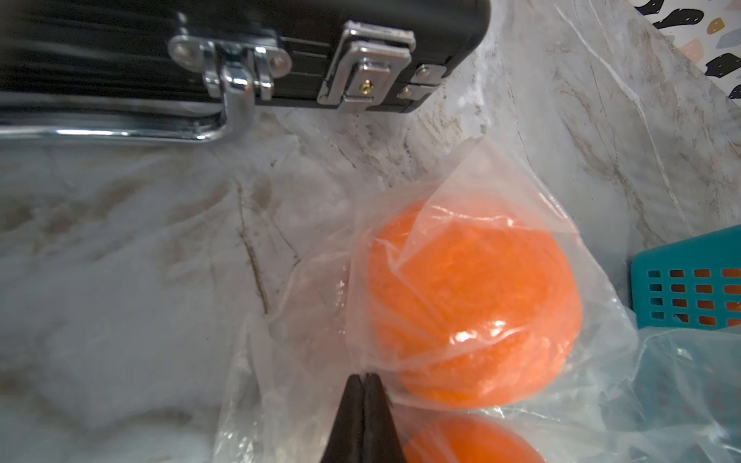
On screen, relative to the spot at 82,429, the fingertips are higher.
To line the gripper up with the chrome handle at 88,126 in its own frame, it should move 9cm left and 8cm up.
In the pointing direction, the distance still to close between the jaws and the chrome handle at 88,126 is 3cm.
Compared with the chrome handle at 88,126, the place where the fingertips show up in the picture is lower.
